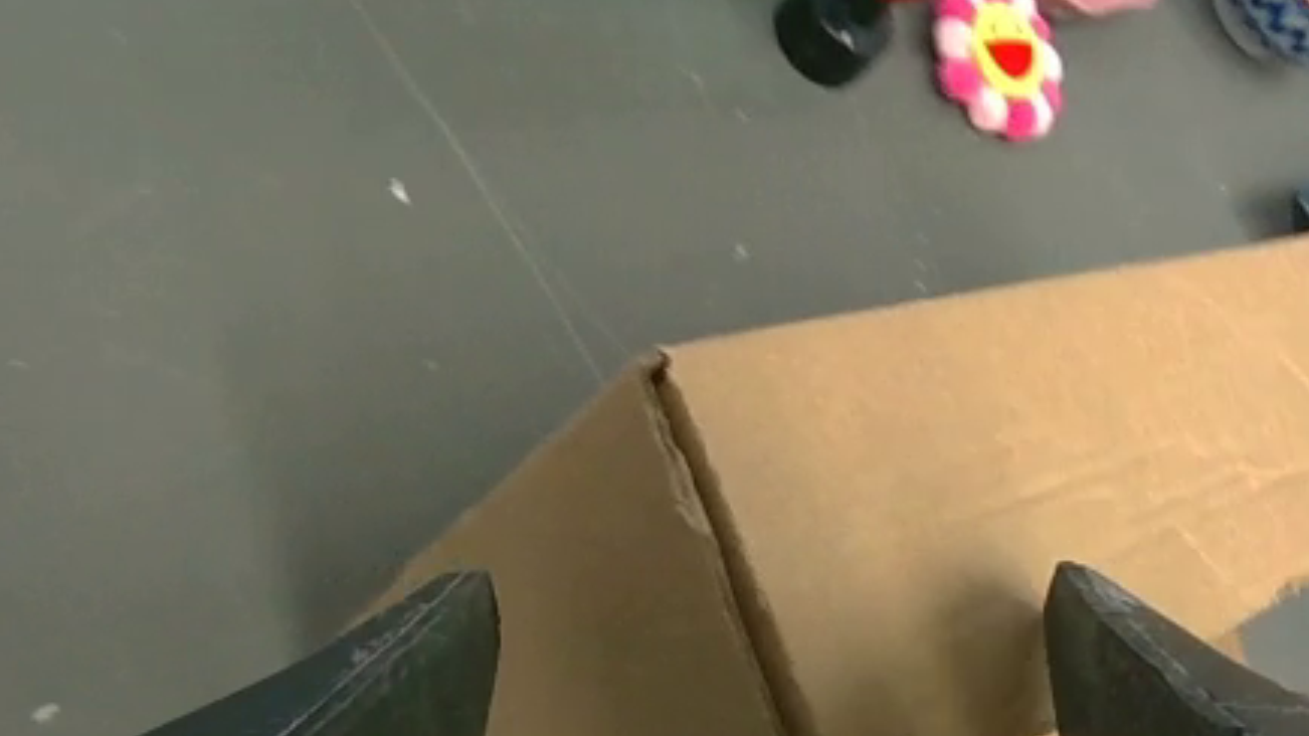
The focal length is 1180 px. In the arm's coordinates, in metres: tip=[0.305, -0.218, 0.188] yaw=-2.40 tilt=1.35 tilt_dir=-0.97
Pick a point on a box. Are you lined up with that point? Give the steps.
Box: at (773, 565)
Going straight down, the gripper lands at: (764, 597)
Error right in the picture ≈ -0.010 m
Error up in the picture ≈ -0.004 m
Picture right, in the arm's axes = (cos(yaw), sin(yaw)) = (cos(-2.40), sin(-2.40)) = (-0.737, -0.675)
Picture up, in the arm's axes = (-sin(yaw), cos(yaw)) = (0.675, -0.737)
Move = error right · picture right + error up · picture up = -0.010 · (-0.737, -0.675) + (-0.004) · (0.675, -0.737) = (0.005, 0.010) m
New position = tip + move = (0.305, -0.218) + (0.005, 0.010) = (0.310, -0.208) m
Length of the move = √(0.005² + 0.010²) = 0.011 m
Lined up (within 0.02 m)? 0.011 < 0.02, so yes
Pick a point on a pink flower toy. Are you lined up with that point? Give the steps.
Pink flower toy: at (999, 67)
Going straight down, the gripper lands at: (764, 597)
Error right in the picture ≈ 0.198 m
Error up in the picture ≈ 0.295 m
Picture right, in the arm's axes = (cos(yaw), sin(yaw)) = (cos(-2.40), sin(-2.40)) = (-0.737, -0.675)
Picture up, in the arm's axes = (-sin(yaw), cos(yaw)) = (0.675, -0.737)
Move = error right · picture right + error up · picture up = 0.198 · (-0.737, -0.675) + 0.295 · (0.675, -0.737) = (0.053, -0.351) m
New position = tip + move = (0.305, -0.218) + (0.053, -0.351) = (0.358, -0.569) m
Length of the move = √(0.053² + (-0.351)²) = 0.355 m
Lined up (within 0.02 m)? 0.355 ≥ 0.02, so no
